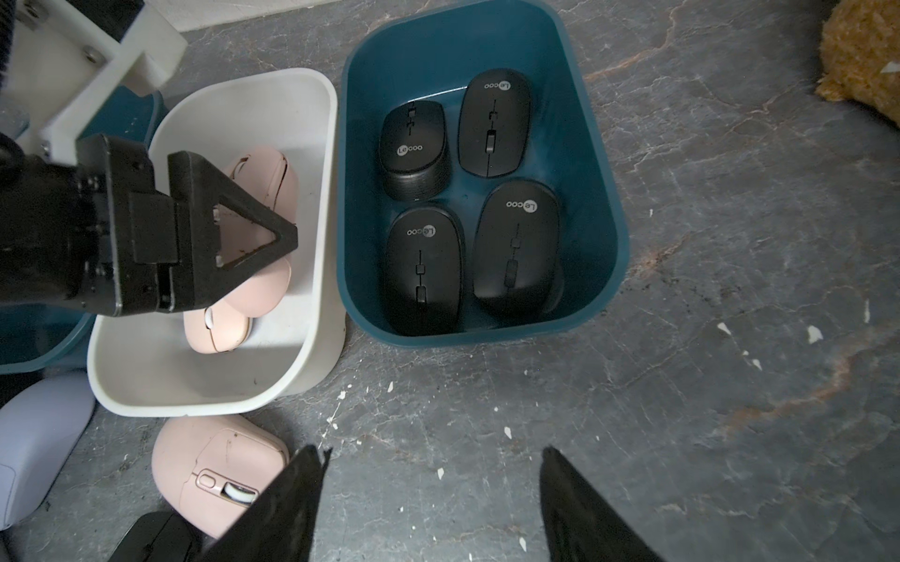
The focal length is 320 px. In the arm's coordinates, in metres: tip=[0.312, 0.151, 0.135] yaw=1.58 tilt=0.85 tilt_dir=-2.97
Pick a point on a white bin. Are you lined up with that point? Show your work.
White bin: at (204, 384)
Going straight down, the gripper lands at: (468, 435)
Error right in the picture: about -0.203 m
Error up in the picture: about 0.030 m
Picture right, in the arm's axes = (cos(yaw), sin(yaw)) = (cos(1.58), sin(1.58)) = (-0.009, 1.000)
Picture up, in the arm's axes = (-sin(yaw), cos(yaw)) = (-1.000, -0.009)
Move = error right * picture right + error up * picture up = -0.203 * (-0.009, 1.000) + 0.030 * (-1.000, -0.009) = (-0.028, -0.203) m
New position = tip + move = (0.312, 0.151) + (-0.028, -0.203) = (0.284, -0.052) m
Distance to move = sqrt((-0.028)^2 + (-0.203)^2) = 0.205 m
Lined up (within 0.02 m)? 0.205 >= 0.02, so no
